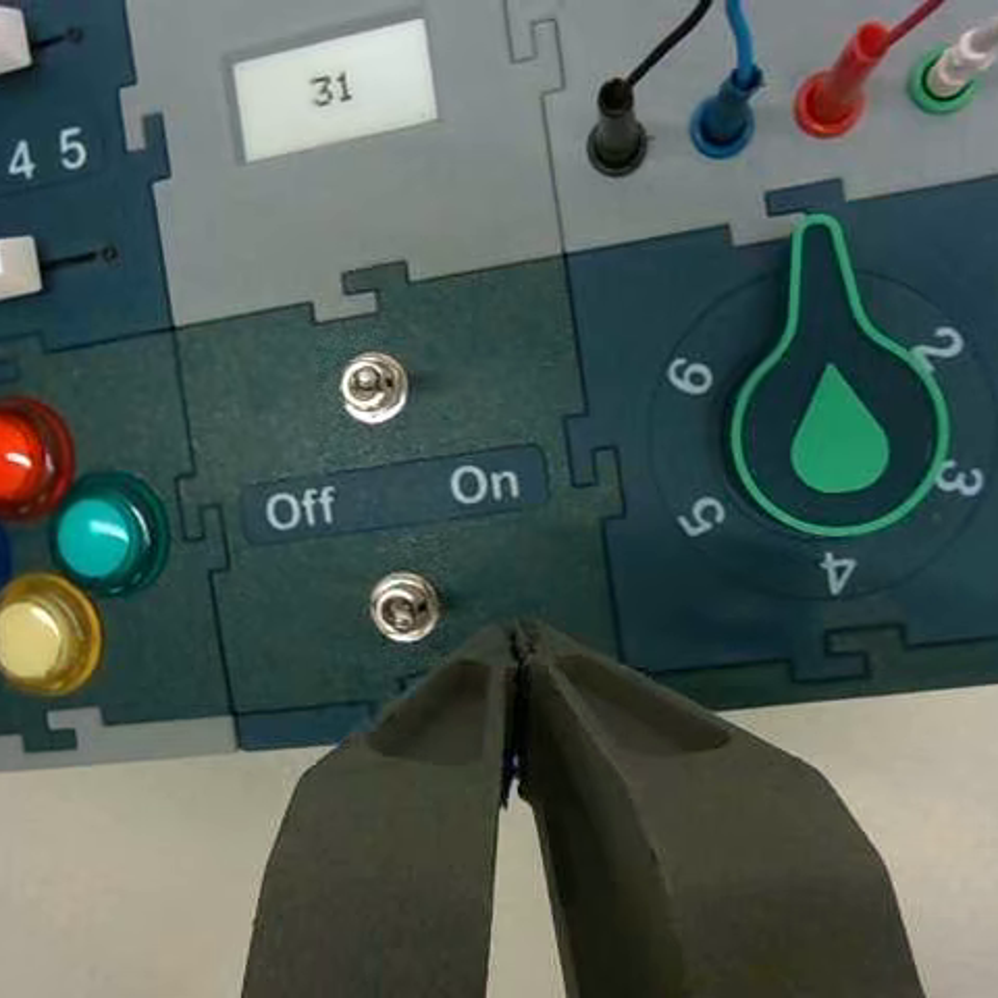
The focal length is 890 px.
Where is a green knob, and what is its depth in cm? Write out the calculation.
Location: (836, 404)
Edges: (765, 356), (949, 422)
Size in the image = √((949 − 765)² + (422 − 356)²) = 195 px
True size ≈ 3.7 cm
Distance = focal length × true size ÷ size in the image = 890 × 3.7 ÷ 195 = 16.9 cm
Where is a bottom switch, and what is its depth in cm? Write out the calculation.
Location: (404, 612)
Edges: (406, 572), (406, 643)
Size in the image = 643 − 572 = 71 px
True size ≈ 1.7 cm
Distance = focal length × true size ÷ size in the image = 890 × 1.7 ÷ 71 = 21.3 cm
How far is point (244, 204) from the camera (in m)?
0.22
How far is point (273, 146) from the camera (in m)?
0.22
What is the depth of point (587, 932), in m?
0.10
